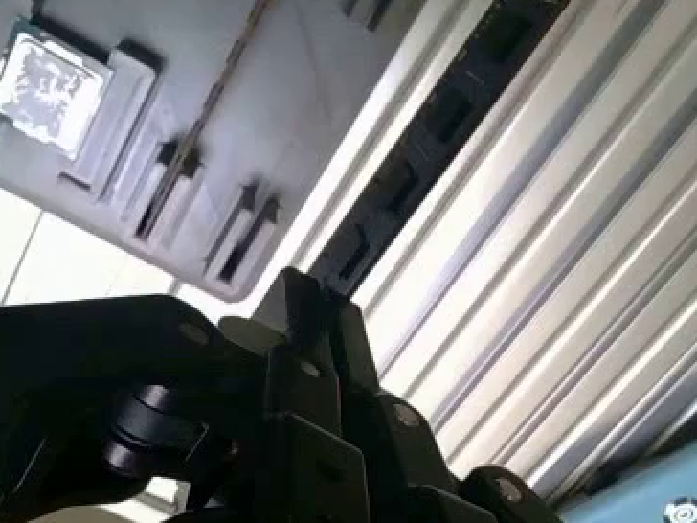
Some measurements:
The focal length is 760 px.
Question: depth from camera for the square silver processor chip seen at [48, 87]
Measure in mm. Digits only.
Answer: 269

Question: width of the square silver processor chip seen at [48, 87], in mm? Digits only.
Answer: 35

